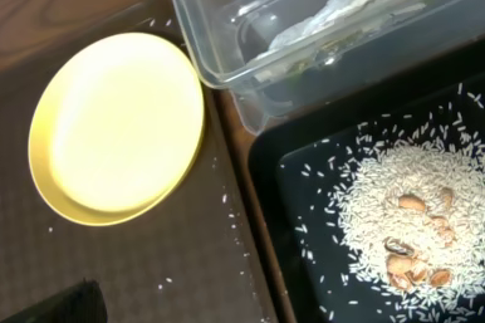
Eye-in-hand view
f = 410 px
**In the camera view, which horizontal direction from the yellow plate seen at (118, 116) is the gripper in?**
right

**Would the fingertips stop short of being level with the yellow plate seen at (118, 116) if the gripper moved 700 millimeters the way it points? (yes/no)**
no

